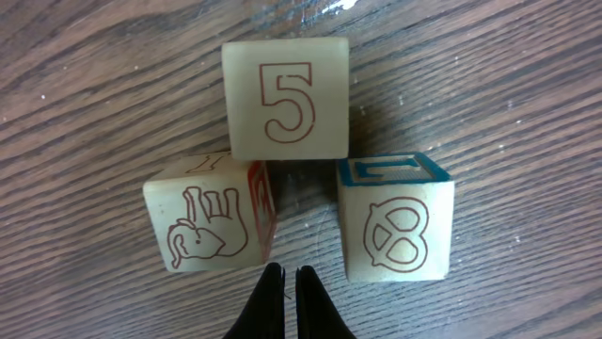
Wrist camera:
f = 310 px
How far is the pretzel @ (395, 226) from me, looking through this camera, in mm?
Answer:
82 mm
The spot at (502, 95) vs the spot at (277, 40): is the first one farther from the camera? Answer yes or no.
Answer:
Yes
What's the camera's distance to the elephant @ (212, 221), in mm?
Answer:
86 mm
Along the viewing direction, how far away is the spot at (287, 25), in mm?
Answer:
97 mm
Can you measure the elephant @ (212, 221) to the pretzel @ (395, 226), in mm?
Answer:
51 mm
